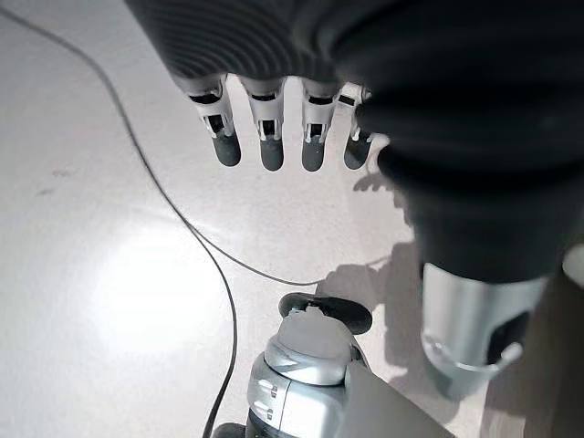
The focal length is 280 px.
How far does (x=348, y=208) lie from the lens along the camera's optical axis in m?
0.63

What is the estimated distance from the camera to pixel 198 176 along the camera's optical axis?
605 millimetres

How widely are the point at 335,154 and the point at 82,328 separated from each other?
0.65 m

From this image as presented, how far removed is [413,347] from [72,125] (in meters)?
0.88

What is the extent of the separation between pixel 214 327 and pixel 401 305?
407 mm

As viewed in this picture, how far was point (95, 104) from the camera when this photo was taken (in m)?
0.60

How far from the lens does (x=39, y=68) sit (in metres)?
0.61

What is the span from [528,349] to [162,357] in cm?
78.8

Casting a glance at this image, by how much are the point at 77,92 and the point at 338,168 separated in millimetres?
588

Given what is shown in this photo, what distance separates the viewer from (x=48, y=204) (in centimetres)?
58.7

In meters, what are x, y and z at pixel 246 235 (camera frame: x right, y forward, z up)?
(-0.090, 0.605, 0.012)

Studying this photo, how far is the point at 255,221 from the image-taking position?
1.995 ft

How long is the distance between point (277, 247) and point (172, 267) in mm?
227

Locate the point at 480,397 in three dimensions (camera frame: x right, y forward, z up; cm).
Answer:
(42.1, 61.4, -34.1)

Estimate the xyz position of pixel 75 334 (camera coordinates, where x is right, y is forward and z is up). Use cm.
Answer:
(-43.4, 57.4, -19.0)

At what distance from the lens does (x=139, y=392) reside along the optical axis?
0.57m

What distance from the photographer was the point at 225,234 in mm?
601

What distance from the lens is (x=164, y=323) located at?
58.0cm
